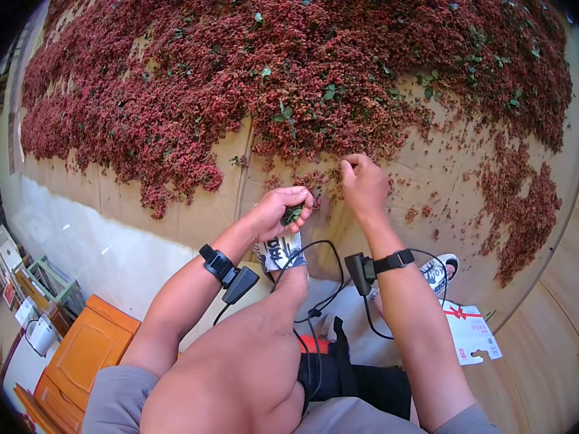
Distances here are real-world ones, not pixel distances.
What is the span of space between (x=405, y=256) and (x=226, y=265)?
11.02 inches

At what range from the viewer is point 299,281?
44.6cm

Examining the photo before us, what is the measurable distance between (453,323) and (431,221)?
0.374 m

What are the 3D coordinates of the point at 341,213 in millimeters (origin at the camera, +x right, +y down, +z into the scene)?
(117, -8, 495)

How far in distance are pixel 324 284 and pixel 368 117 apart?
443 mm

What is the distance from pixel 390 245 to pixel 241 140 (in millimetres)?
342

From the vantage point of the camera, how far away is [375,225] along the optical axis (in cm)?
33.5

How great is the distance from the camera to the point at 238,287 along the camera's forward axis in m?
0.339

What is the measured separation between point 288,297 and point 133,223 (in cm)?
51.2

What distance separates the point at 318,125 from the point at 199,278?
33.5 centimetres

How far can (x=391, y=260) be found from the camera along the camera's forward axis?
306mm

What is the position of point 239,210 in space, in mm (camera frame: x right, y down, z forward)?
(-111, -14, 488)

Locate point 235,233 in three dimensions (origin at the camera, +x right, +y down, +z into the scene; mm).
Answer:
(-88, 26, 357)

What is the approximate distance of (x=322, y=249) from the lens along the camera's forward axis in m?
0.533

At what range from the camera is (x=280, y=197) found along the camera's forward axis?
367mm

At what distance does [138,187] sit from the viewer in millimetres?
510

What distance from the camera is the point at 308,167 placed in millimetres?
460

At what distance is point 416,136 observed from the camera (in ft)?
1.304
